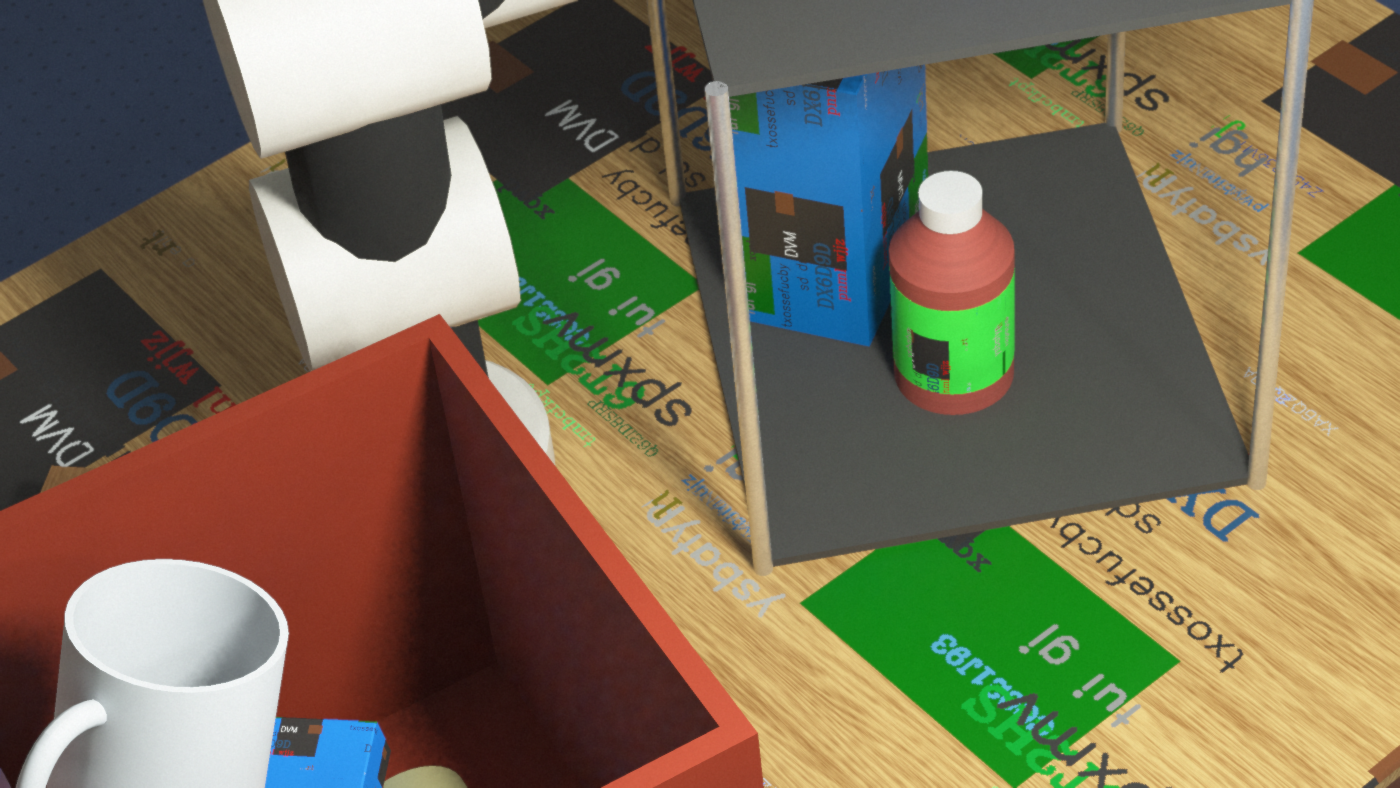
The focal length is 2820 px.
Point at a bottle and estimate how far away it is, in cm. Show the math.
Location: (952, 300)
Edges: (891, 293), (1013, 293)
Span in the image = 1013 - 891 = 122 px
Actual span ≈ 5.9 cm
Distance = focal length · actual span / span in the image = 2820 · 5.9 / 122 = 136.4 cm
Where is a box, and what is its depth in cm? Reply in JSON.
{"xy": [827, 197], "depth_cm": 137.8}
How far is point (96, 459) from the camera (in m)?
1.441
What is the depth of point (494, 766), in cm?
128.3
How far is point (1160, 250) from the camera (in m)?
1.477
